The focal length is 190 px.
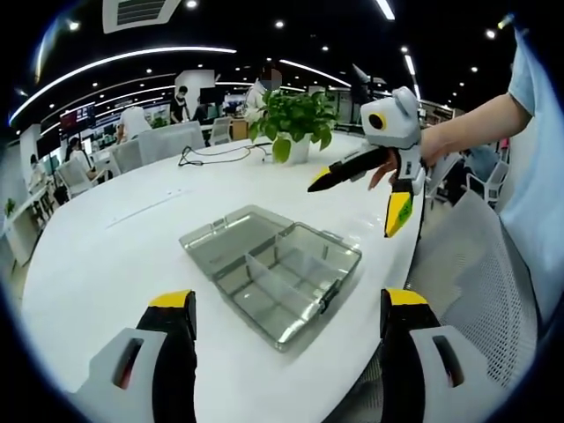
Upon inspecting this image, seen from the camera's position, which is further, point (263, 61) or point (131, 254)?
point (263, 61)

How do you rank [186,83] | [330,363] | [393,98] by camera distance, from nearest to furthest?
[330,363] < [393,98] < [186,83]

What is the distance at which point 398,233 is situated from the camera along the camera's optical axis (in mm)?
339

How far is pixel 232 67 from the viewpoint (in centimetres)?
403.1

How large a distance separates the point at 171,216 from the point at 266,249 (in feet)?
0.905

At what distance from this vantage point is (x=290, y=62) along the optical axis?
3924mm

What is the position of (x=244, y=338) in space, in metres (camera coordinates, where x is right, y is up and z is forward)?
(-0.047, -0.144, 0.168)

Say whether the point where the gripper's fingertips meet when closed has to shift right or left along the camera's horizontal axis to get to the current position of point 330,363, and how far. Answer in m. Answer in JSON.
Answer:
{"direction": "right", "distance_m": 0.042}

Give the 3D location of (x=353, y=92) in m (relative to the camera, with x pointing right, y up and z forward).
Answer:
(0.785, 1.387, 1.754)

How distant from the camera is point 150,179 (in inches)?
23.80

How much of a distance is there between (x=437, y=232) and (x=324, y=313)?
199.0 centimetres

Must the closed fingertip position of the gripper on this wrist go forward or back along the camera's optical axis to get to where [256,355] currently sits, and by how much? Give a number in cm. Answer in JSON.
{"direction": "forward", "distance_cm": 3.6}

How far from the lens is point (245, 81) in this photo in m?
4.391

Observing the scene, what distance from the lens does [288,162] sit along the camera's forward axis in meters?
0.696

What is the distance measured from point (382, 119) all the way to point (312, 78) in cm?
565.6

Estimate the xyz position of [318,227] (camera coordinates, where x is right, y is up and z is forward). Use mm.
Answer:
(62, -34, 358)

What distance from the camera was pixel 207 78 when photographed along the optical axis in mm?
4116

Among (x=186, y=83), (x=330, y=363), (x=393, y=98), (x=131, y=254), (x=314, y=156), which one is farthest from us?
(x=186, y=83)

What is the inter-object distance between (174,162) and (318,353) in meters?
0.973

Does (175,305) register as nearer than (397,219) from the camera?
Yes

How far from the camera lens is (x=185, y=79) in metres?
3.840

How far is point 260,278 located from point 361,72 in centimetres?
223.9

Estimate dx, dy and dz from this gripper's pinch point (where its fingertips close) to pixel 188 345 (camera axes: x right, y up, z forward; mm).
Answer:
(-47, -2, -58)

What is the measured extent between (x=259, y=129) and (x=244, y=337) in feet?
2.133

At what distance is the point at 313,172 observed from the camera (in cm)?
64.5

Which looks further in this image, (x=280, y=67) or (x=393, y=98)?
(x=280, y=67)

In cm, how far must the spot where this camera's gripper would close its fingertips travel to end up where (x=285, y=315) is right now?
10.6
